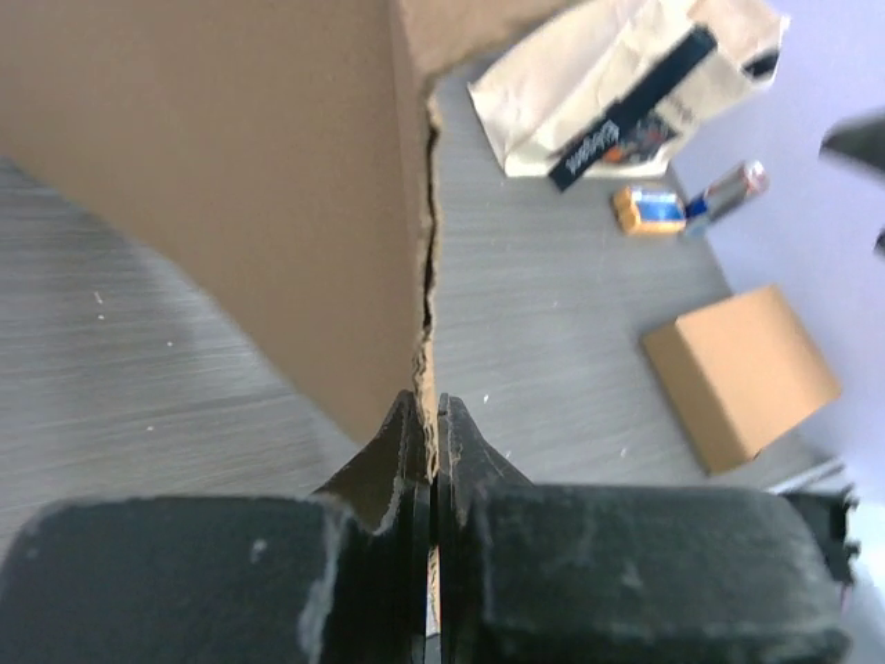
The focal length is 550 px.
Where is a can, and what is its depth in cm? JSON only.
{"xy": [744, 183], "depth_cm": 75.3}
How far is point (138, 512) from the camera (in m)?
0.033
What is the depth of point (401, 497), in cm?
7.6
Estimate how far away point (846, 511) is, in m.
0.509
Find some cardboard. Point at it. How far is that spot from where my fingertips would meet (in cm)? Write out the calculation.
Where the fingertips would meet: pixel (431, 401), depth ≈ 14.9 cm
Cardboard: pixel (741, 370), depth ≈ 68.3 cm
Ahead = object depth - fingertip depth = 68.3 - 14.9 = 53.4 cm
Right of the fingertips ≈ 38.1 cm
Down from the fingertips ≈ 2.6 cm
Straight-line distance = sqrt(ahead^2 + right^2 + down^2) = sqrt(53.4^2 + 38.1^2 + 2.6^2) = 65.7 cm
